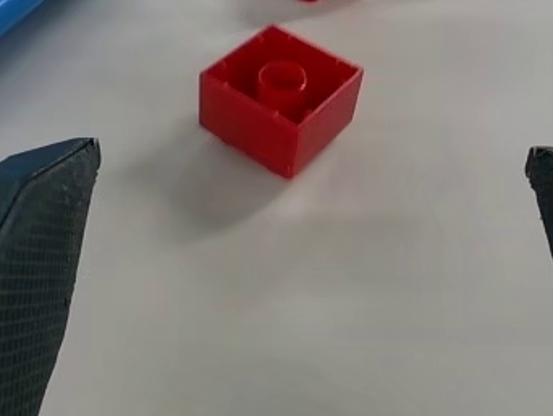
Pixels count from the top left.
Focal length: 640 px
Prompt: How wide do my fingers need to spread to hold the red block located at x=280, y=97? Use a full sentence.
Response: The span of the red block located at x=280, y=97 from edge to edge is 38 mm.

